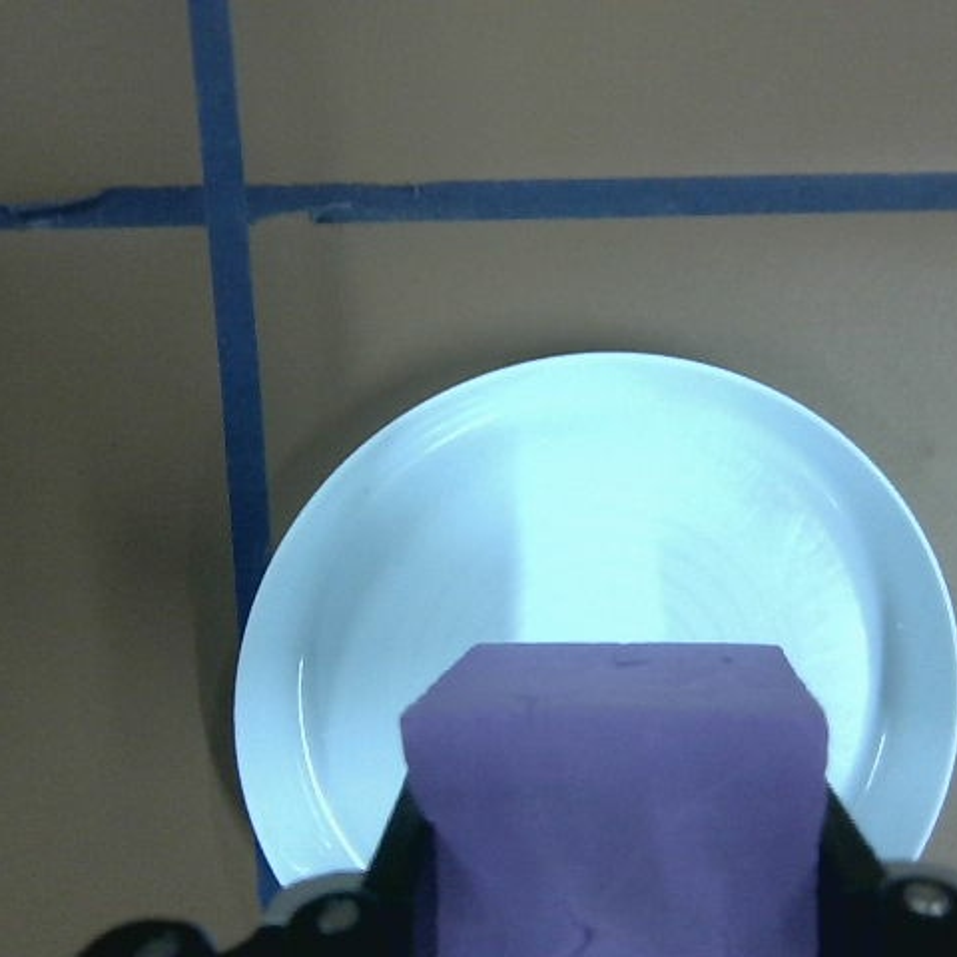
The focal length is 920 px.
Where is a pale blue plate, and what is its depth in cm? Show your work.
Location: (499, 581)
Edges: (248, 626), (950, 599)
Size in pixels = sqrt((950 - 248)^2 + (626 - 599)^2) = 703 px
True size: about 18.1 cm
Depth = focal length * true size / size in pixels = 920 * 18.1 / 703 = 23.7 cm
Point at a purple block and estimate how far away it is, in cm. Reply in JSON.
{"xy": [617, 768], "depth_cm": 13.1}
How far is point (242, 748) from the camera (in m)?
0.23
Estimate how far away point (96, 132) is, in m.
0.22
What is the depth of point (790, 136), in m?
0.24
